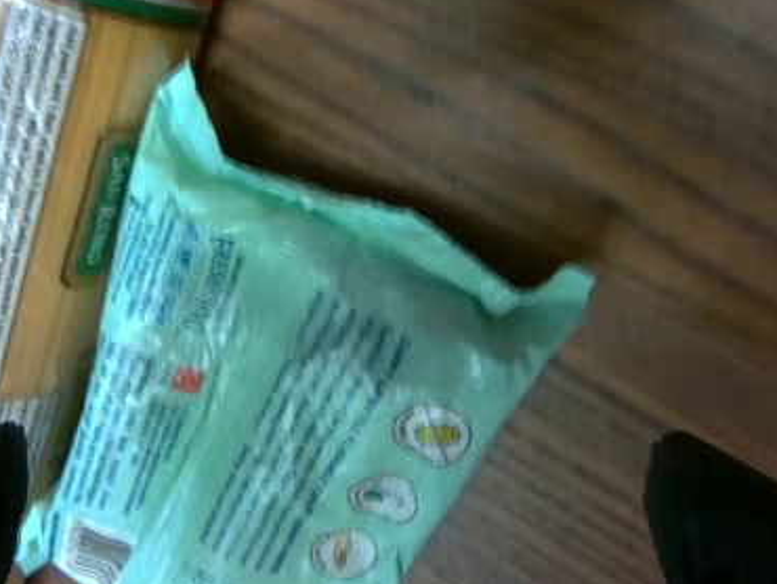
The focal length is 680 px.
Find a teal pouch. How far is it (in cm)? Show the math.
Position in the image: (320, 360)
Endpoints: (103, 317), (454, 496)
Apparent size = sqrt((454 - 103)^2 + (496 - 317)^2) = 394 px
Physical size ≈ 6.9 cm
Depth = focal length * physical size / apparent size = 680 * 6.9 / 394 = 11.9 cm
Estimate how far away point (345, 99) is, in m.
0.125
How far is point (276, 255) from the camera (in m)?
0.109
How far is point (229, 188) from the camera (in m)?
0.112
